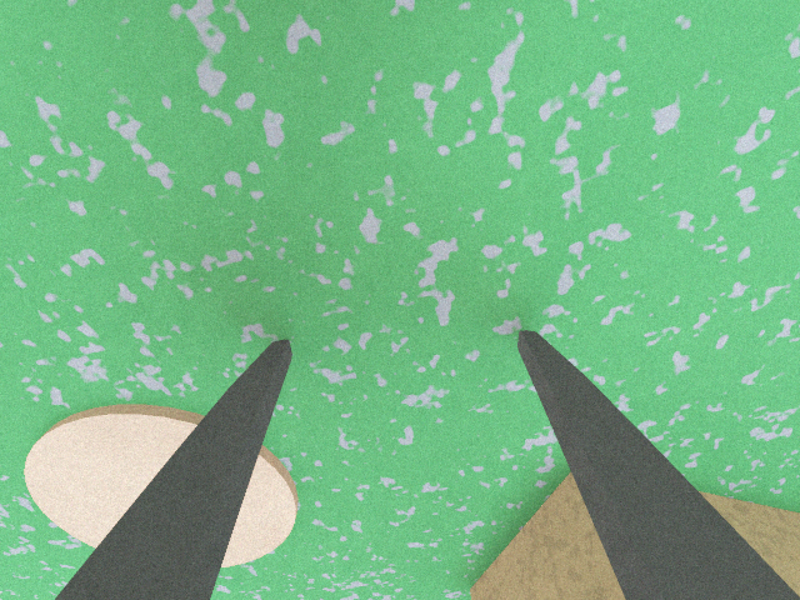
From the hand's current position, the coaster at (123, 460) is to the left.
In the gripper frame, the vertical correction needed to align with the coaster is 46 mm down.
